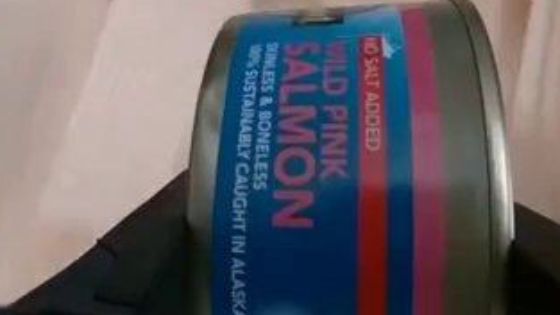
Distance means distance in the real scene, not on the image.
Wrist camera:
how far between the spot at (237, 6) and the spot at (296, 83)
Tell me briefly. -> Somewhere around 15.8 centimetres.
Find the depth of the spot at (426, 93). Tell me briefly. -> About 8.7 centimetres.
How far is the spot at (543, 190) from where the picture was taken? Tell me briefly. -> 25.0 centimetres.
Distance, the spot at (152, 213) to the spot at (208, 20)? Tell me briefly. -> About 16.4 centimetres apart.
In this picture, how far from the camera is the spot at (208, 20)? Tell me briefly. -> About 23.6 centimetres from the camera.
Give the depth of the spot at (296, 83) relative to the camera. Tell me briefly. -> 9.1 centimetres.
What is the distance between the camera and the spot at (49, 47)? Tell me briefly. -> Estimated at 22.6 centimetres.
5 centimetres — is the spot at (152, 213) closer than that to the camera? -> No
